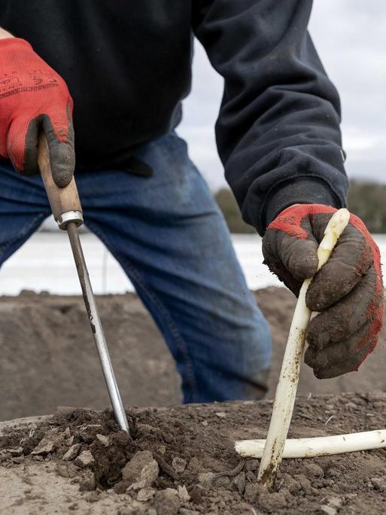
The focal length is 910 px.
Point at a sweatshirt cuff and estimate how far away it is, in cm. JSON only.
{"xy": [299, 197], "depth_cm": 88.3}
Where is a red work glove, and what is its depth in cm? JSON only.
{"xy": [330, 285], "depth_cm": 75.1}
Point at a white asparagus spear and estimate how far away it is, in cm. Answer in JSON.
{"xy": [293, 362], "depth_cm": 76.4}
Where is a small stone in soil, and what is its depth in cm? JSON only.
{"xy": [141, 470], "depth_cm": 77.9}
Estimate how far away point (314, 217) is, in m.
0.82
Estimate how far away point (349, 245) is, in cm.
76.6
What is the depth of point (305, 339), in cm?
77.7
